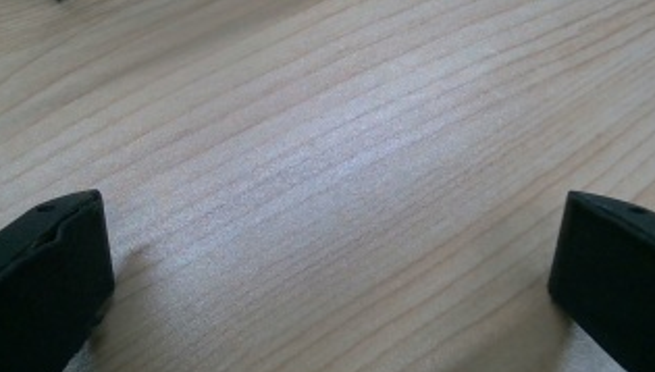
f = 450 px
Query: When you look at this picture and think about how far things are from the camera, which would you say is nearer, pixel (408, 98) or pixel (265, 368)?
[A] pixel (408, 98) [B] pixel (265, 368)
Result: [B]
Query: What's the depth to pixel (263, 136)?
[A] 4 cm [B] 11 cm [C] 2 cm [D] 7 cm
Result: [B]
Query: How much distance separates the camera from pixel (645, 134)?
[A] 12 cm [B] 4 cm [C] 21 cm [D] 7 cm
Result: [A]
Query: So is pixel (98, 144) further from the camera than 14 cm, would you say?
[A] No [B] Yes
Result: [A]
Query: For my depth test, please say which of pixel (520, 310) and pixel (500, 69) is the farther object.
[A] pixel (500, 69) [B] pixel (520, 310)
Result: [A]
